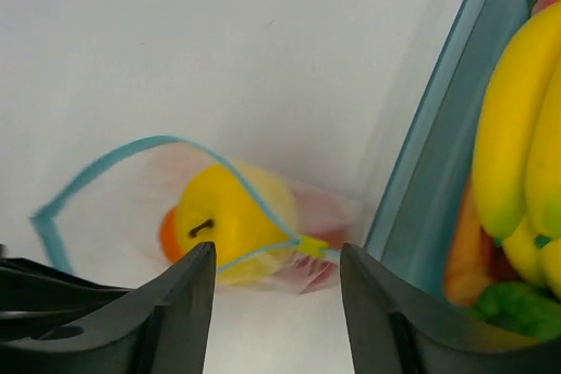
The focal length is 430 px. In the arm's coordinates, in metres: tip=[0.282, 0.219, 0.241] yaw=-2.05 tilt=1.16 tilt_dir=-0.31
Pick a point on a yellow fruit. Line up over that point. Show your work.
Yellow fruit: at (514, 94)
Going straight down, the gripper lands at: (378, 285)
Offset right in the image ≈ 0.100 m
Offset up in the image ≈ 0.095 m
Image right, in the arm's axes = (cos(yaw), sin(yaw)) = (cos(-2.05), sin(-2.05)) = (-0.461, -0.887)
Image up, in the arm's axes = (-sin(yaw), cos(yaw)) = (0.887, -0.461)
Move = offset right × image right + offset up × image up = 0.100 × (-0.461, -0.887) + 0.095 × (0.887, -0.461) = (0.038, -0.132) m
Goal = tip + move = (0.282, 0.219) + (0.038, -0.132) = (0.320, 0.087) m
Distance to move = √(0.038² + (-0.132)²) = 0.137 m
Already lined up (within 0.02 m)? 0.137 ≥ 0.02, so no
